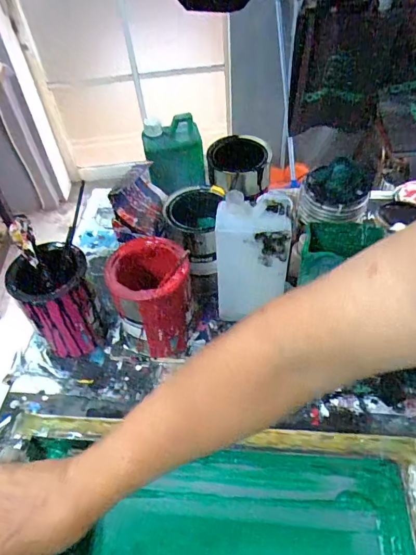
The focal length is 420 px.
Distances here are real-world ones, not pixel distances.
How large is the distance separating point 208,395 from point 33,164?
6.468 feet

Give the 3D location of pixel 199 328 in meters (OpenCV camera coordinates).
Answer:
(-0.013, 0.079, 0.639)

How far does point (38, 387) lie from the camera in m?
0.615

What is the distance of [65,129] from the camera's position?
2.063 metres

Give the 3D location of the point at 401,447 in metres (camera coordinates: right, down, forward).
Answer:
(0.230, 0.202, 0.496)

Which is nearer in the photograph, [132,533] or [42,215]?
[132,533]

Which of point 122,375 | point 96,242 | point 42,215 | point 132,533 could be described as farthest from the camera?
point 42,215

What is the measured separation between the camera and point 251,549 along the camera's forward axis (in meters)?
0.482

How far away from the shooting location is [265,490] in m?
0.511

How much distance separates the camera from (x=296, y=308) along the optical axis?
313 mm

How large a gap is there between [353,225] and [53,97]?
5.760 ft

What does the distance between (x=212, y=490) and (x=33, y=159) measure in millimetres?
1886

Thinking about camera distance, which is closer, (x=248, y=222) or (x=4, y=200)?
(x=248, y=222)

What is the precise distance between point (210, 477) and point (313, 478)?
128mm

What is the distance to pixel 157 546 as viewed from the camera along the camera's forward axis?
1.578 ft

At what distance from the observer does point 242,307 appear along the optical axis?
636mm

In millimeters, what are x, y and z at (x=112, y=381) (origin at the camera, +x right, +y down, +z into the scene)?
(-141, 153, 614)

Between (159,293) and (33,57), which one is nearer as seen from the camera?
(159,293)

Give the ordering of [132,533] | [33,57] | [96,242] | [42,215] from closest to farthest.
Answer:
1. [132,533]
2. [96,242]
3. [33,57]
4. [42,215]

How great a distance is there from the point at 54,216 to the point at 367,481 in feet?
6.595

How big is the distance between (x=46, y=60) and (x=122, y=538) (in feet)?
6.262

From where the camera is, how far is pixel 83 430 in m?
0.523

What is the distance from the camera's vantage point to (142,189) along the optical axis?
63.4 cm
